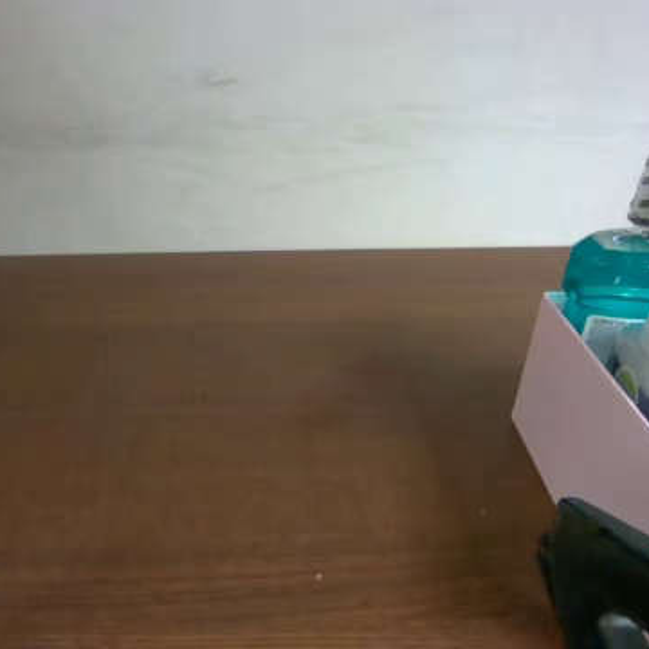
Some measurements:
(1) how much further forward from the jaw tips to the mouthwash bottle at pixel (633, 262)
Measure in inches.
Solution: approx. 8.0 inches
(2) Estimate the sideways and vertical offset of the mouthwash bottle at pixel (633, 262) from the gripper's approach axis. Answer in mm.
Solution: right: 181 millimetres, then down: 26 millimetres
